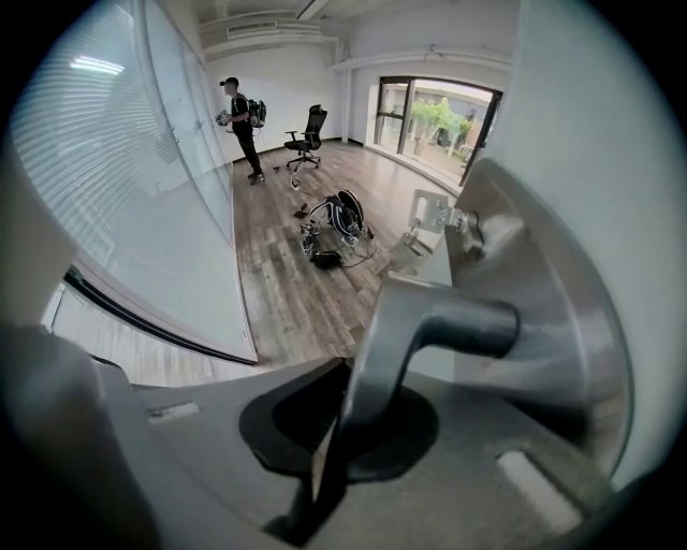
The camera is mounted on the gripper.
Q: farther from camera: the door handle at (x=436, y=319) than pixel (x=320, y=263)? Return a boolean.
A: False
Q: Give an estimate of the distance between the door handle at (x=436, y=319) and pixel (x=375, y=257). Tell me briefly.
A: Straight line: 140 cm.
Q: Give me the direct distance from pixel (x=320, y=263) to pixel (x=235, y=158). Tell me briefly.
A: Roughly 406 cm.
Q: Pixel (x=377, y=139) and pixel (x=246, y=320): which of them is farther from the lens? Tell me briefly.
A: Farther: pixel (x=377, y=139)
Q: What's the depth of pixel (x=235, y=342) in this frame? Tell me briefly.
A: Pixel (x=235, y=342) sits about 78 cm away.
